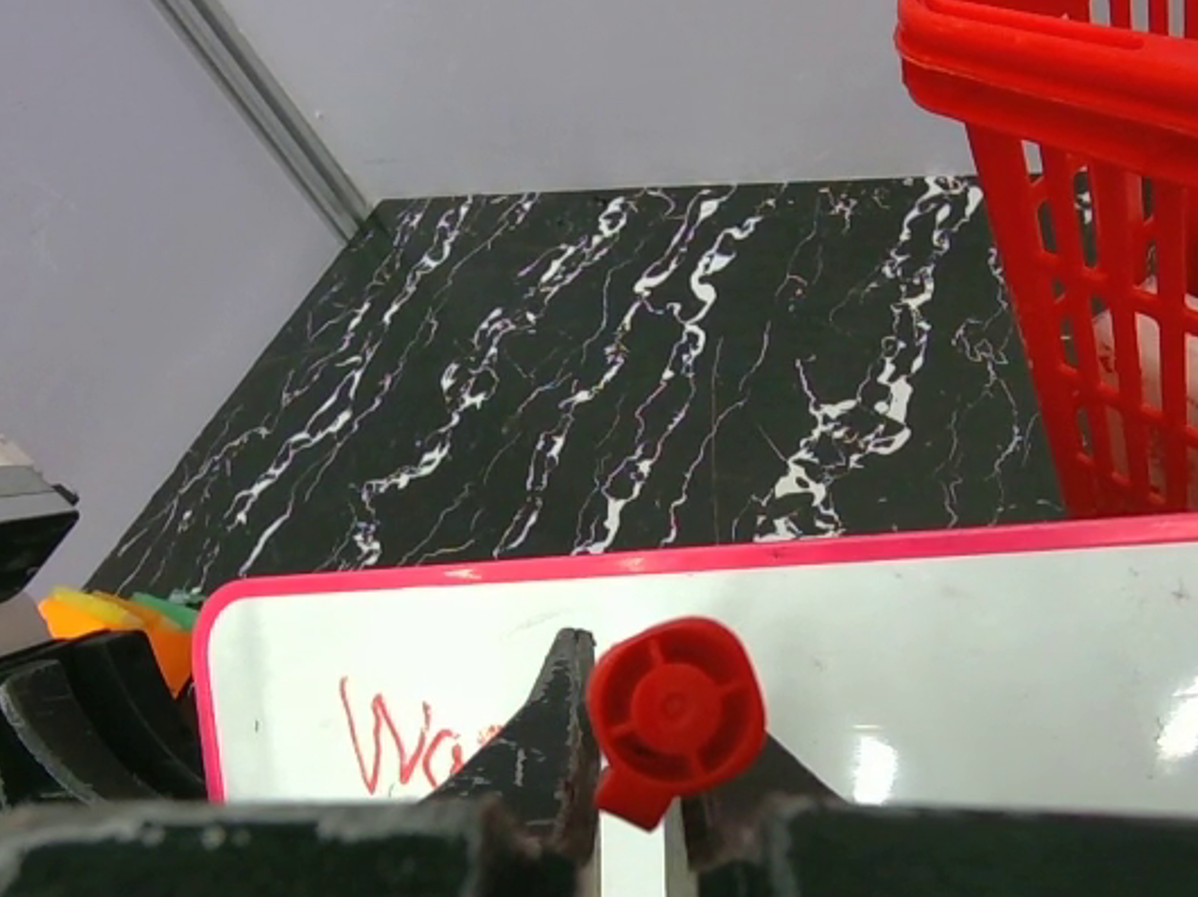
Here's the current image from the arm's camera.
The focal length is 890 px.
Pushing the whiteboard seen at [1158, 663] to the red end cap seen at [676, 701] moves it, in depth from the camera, closer
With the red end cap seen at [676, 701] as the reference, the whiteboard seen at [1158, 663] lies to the right in the picture.
